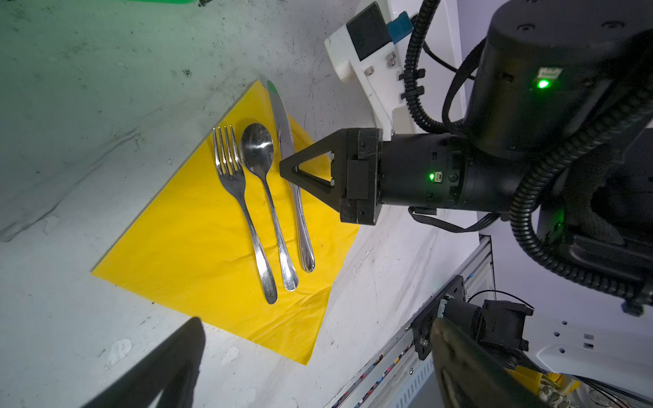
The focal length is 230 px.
- shift to point the jaws at the knife at 286,145: 3.3 cm left, 2.7 cm up
- wrist-cam fingertip alignment to the spoon at 257,146: 5.7 cm left, 3.4 cm up
- the silver fork at 228,165 left-right offset relative to the gripper: 8.2 cm left
- fingers-to-silver fork at 228,165 vertical offset, tool frame: 2.1 cm up
- fingers to the spoon at 257,146 forward along the tool axis: 15.2 cm
